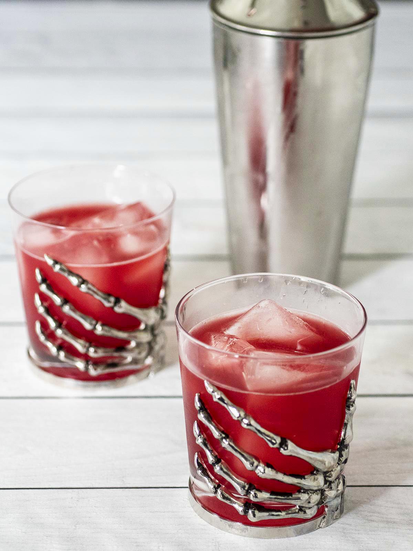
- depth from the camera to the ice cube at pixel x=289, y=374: 483 mm
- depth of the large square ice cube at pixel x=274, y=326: 526 mm
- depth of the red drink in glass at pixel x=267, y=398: 487 mm
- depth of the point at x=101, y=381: 631 mm
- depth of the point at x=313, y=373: 488 mm
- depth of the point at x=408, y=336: 677 mm
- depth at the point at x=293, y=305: 557 mm
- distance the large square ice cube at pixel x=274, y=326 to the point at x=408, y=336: 175 mm
